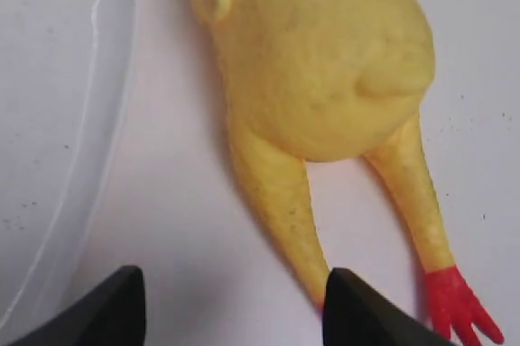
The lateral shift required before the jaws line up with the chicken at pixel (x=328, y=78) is 2.8 centimetres right.
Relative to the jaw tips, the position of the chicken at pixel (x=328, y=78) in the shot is higher.
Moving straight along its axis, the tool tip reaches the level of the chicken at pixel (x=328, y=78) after 3.7 centimetres.
